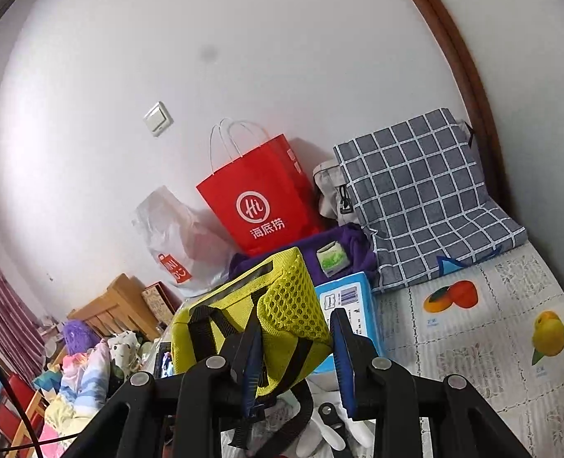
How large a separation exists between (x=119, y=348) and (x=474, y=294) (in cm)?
143.0

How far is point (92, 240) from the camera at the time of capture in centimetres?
101.2

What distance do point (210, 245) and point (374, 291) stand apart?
460 mm

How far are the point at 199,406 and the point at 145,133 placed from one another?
85.7 cm

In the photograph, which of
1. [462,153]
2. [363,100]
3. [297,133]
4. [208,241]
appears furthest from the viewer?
[208,241]

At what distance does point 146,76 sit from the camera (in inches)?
24.08

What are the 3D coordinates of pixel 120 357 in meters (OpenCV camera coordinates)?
(-0.824, 0.614, 0.963)

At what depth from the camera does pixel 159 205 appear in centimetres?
59.3

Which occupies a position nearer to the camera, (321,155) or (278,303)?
(278,303)

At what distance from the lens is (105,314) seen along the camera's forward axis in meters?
1.239

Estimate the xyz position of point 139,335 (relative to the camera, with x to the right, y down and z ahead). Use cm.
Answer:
(-81.8, 57.6, 118.3)

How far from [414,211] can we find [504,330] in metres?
0.283

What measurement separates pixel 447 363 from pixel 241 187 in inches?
21.13

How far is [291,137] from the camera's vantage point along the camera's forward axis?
633 millimetres

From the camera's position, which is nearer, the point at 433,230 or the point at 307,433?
the point at 307,433

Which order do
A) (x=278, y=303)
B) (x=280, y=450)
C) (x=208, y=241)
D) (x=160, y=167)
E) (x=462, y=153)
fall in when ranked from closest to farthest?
(x=278, y=303) → (x=280, y=450) → (x=462, y=153) → (x=208, y=241) → (x=160, y=167)

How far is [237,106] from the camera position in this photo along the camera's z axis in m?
0.620

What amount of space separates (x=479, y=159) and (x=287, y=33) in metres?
0.593

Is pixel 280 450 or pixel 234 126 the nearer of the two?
pixel 280 450

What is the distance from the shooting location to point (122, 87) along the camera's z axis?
639mm

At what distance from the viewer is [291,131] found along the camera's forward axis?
62.5 cm

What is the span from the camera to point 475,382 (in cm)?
17.7

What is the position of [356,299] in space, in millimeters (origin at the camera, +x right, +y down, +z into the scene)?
(100, 94, 321)
